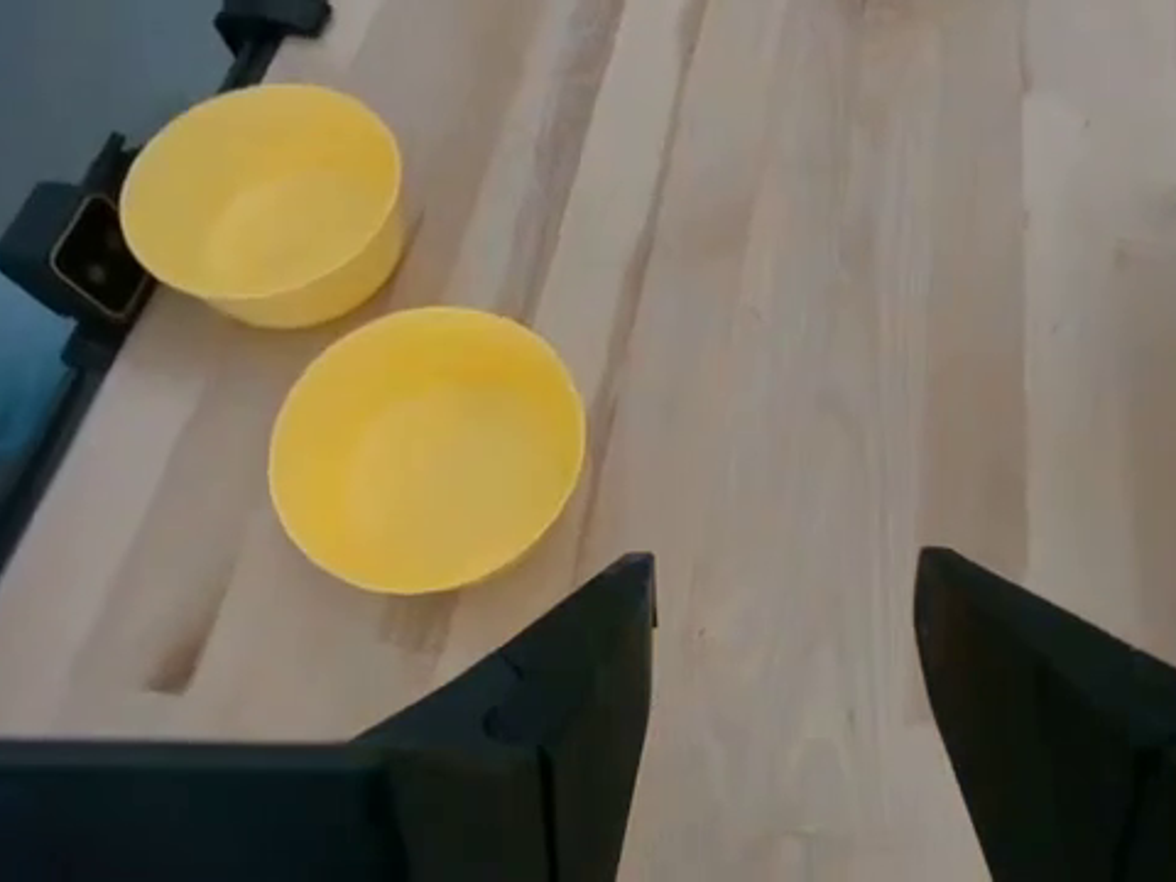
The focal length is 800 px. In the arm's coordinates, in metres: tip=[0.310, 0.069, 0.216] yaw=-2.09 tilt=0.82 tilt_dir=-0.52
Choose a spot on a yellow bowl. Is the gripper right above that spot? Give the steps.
Yellow bowl: pixel (260, 194)
Going straight down, the gripper lands at: (729, 748)
Error right in the image ≈ -0.229 m
Error up in the image ≈ 0.252 m
Image right, in the arm's axes = (cos(yaw), sin(yaw)) = (cos(-2.09), sin(-2.09)) = (-0.496, -0.868)
Image up, in the arm's axes = (-sin(yaw), cos(yaw)) = (0.868, -0.496)
Move = error right · image right + error up · image up = -0.229 · (-0.496, -0.868) + 0.252 · (0.868, -0.496) = (0.332, 0.074) m
Target = tip + move = (0.310, 0.069) + (0.332, 0.074) = (0.642, 0.143) m
Length of the move = √(0.332² + 0.074²) = 0.340 m
Lined up (within 0.02 m)? 0.340 ≥ 0.02, so no
